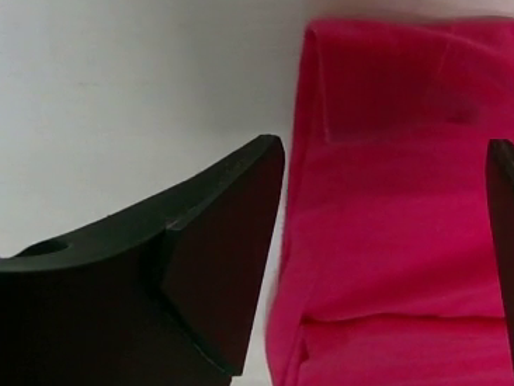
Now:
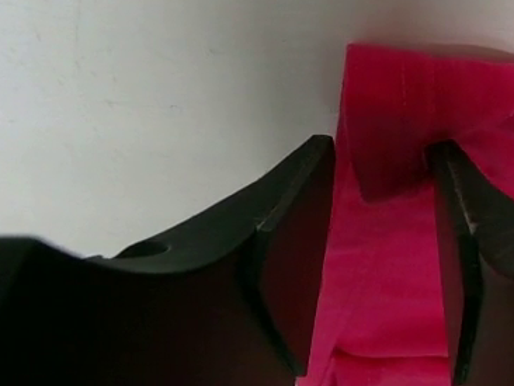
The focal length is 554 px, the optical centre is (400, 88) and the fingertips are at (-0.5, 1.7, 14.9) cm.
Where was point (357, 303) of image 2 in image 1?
[324, 266]
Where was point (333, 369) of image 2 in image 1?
[302, 337]
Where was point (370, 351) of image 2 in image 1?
[336, 314]
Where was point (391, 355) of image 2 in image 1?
[356, 314]
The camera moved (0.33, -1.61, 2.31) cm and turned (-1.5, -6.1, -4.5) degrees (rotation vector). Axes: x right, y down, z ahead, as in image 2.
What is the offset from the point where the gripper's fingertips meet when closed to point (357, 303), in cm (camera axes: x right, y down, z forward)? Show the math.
Same point in image 1: (324, 266)
Lens distortion: small
Without the rotation = (324, 266) rotated by (1.5, 6.1, 4.5) degrees = (371, 244)
Shift in y = 244 − 303 = -59 px
Pixels from centre = 244 − 88 = 156 px
Depth = (focal length × move down − pixels from centre × move ahead) / shift = (554 × (-1.61) − 156 × 2.31) / (-59) = (-891.94 − 360.36) / (-59) = -1252.3 / (-59) = 21.2 cm
Right of the camera = (x − centre x) × depth / focal length = (357 − 400) × 21.2 / 554 = -1.6 cm
Down from the camera = (y − centre y) × depth / focal length = (303 − 88) × 21.2 / 554 = 8.2 cm
Offset = (right, down, depth) − fingertips = (-1.6, 8.2, 21.2) − (-0.5, 1.7, 14.9) = (-1.1, 6.5, 6.3) cm
Between the fingers? no
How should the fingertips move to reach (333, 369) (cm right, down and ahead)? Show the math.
Same point in image 1: (302, 337)
Lens distortion: small
Without the rotation = (302, 337) rotated by (1.5, 6.1, 4.5) degrees = (345, 310)
Shift in y = 310 − 369 = -59 px
Pixels from centre = 310 − 88 = 222 px
Depth = (focal length × move down − pixels from centre × move ahead) / shift = (554 × (-1.61) − 222 × 2.31) / (-59) = (-891.94 − 512.82) / (-59) = -1404.76 / (-59) = 23.8 cm
Right of the camera ≈ -2.9 cm
Down from the camera ≈ 12.3 cm
Offset = (right, down, depth) − fingertips = (-2.9, 12.3, 23.8) − (-0.5, 1.7, 14.9) = (-2.4, 10.6, 8.9) cm
Between the fingers? no
